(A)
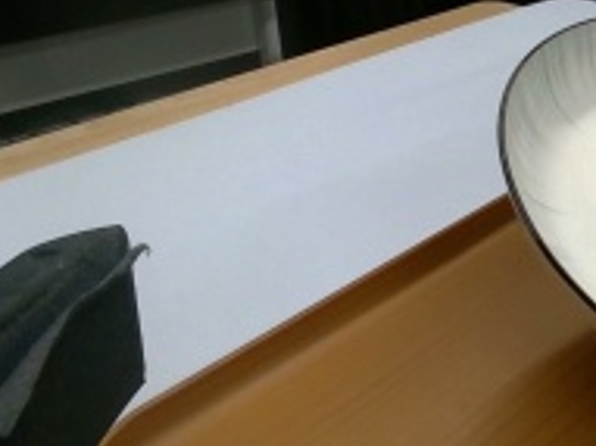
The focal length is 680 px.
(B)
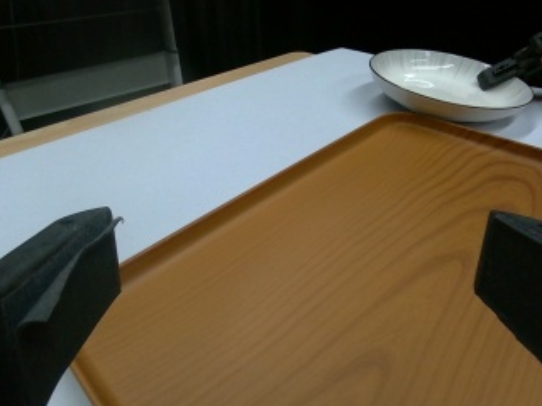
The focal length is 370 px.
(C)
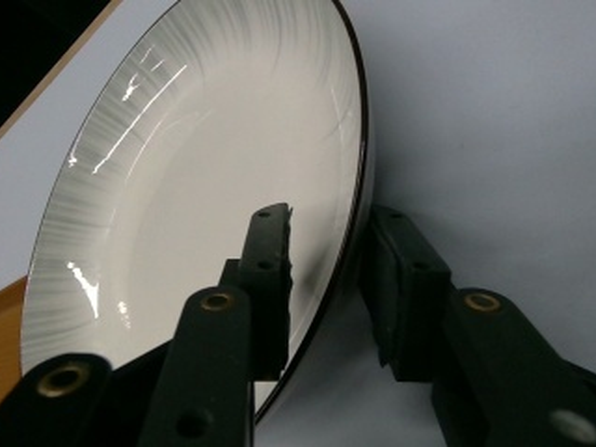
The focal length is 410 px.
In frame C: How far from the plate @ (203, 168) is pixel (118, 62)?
0.181 meters

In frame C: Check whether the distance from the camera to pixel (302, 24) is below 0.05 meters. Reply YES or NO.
NO

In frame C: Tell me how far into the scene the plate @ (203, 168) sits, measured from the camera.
0.171 meters

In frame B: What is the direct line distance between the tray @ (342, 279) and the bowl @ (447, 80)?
0.386 meters

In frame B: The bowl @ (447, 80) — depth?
0.489 meters

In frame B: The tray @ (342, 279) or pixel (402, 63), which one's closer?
The tray @ (342, 279)

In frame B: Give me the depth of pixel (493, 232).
0.084 meters

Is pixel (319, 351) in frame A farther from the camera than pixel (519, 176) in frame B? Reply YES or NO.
NO

